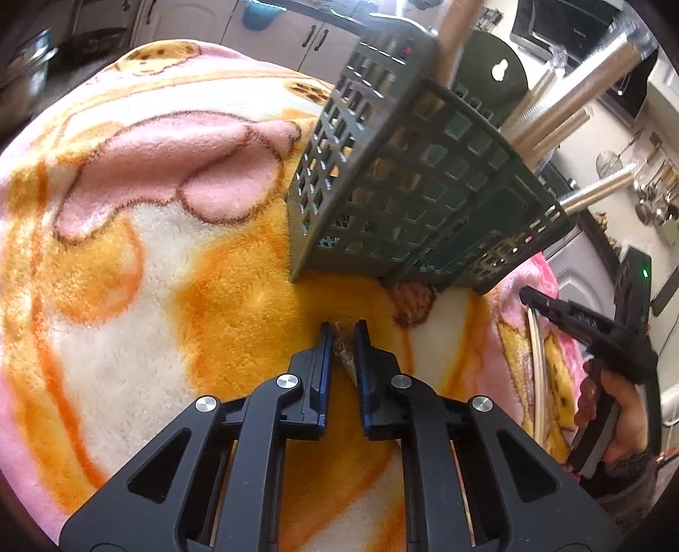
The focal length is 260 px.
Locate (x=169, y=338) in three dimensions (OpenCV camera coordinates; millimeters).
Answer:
(-66, 26, 84)

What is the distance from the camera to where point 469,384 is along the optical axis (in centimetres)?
14.2

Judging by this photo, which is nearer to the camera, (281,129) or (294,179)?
(294,179)

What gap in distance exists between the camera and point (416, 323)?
0.149 m

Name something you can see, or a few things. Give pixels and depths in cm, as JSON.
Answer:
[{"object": "wooden utensil", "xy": [345, 353], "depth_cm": 11.7}, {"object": "pale chopsticks", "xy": [538, 365], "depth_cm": 18.6}, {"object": "dark green perforated utensil caddy", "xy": [408, 178], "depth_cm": 9.1}]

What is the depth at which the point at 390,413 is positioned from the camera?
0.225 ft

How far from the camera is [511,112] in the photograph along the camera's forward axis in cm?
13.0

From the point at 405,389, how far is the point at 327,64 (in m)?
1.399

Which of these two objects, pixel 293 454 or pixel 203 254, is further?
pixel 203 254

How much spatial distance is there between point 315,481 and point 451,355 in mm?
111

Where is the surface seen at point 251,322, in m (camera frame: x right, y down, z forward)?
(-0.037, 0.022, 0.105)

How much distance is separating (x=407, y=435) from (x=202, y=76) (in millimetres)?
366

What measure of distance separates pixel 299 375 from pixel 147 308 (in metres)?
0.067

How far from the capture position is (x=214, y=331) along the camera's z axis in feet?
0.312

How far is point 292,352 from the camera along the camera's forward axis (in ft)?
0.350

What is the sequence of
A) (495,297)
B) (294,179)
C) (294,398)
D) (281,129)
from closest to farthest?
(294,398), (294,179), (281,129), (495,297)

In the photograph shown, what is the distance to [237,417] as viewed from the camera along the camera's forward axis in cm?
6.7

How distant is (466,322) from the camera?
17.3 centimetres
